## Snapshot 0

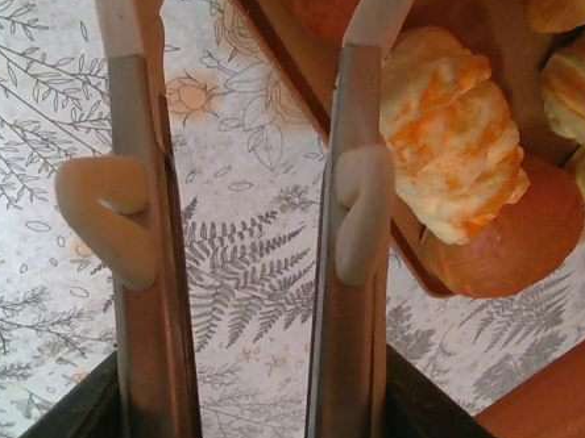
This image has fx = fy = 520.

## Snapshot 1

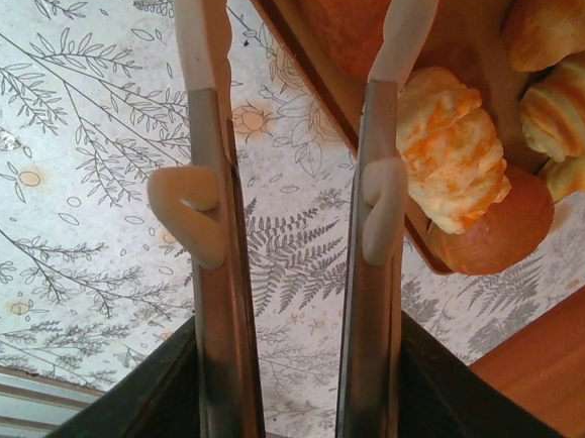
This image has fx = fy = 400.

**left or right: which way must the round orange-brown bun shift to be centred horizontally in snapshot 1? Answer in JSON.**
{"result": "left"}

